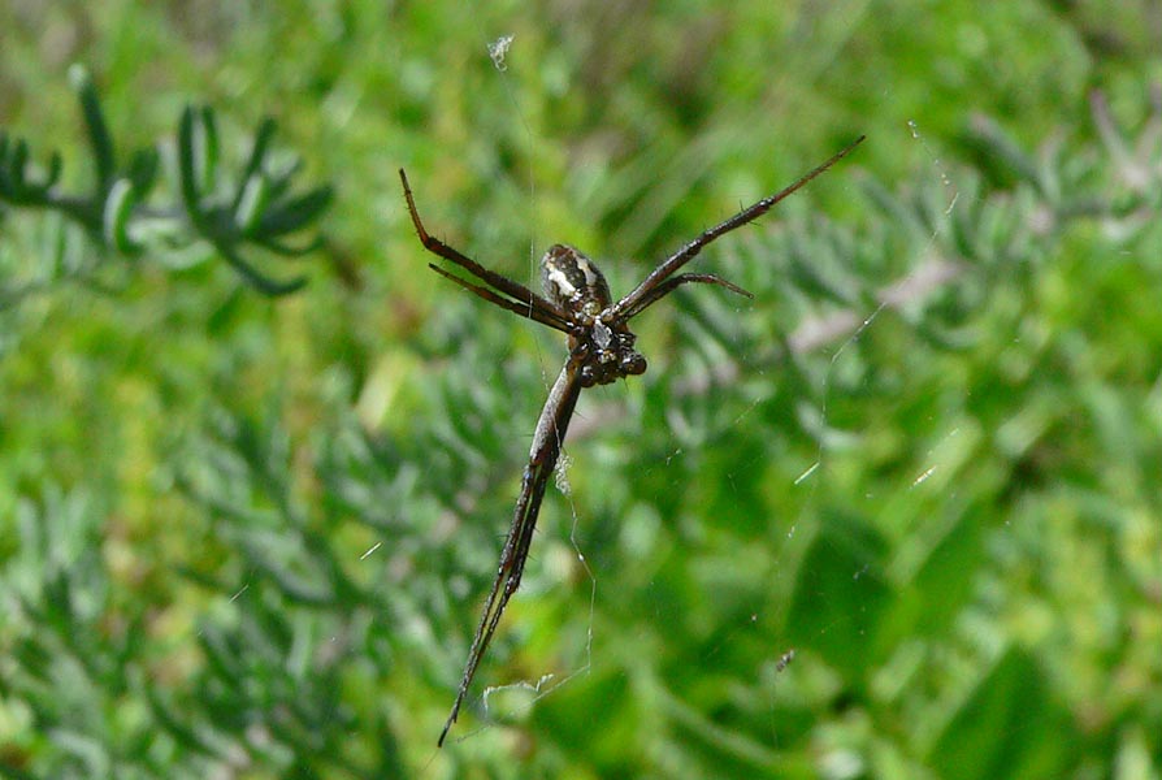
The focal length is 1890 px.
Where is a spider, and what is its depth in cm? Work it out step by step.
Position in the image: (581, 369)
Opposite edges: (441, 744), (862, 135)
Apparent size = √((862 − 441)² + (744 − 135)²) = 740 px
True size ≈ 5.2 cm
Depth = focal length × true size ÷ apparent size = 1890 × 5.2 ÷ 740 = 13.3 cm
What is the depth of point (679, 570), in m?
0.194
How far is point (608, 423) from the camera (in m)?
0.178
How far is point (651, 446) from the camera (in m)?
0.172
